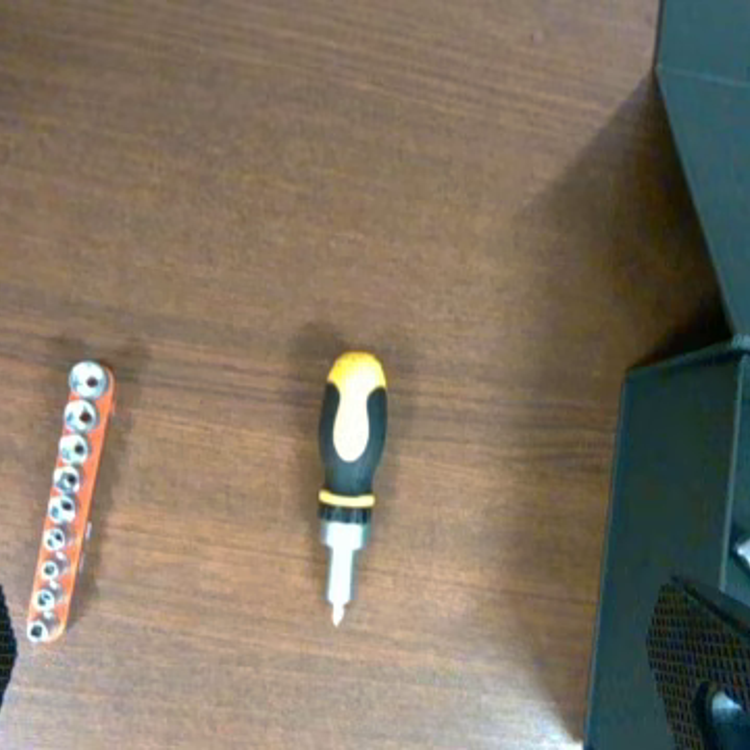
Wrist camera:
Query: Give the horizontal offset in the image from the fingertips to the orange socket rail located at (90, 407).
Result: 10.6 centimetres left or so.
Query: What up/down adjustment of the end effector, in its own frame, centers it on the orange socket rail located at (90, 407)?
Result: The gripper should go 6.9 centimetres down.
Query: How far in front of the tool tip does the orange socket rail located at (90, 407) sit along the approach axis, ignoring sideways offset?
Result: I'd say 18.6 centimetres.
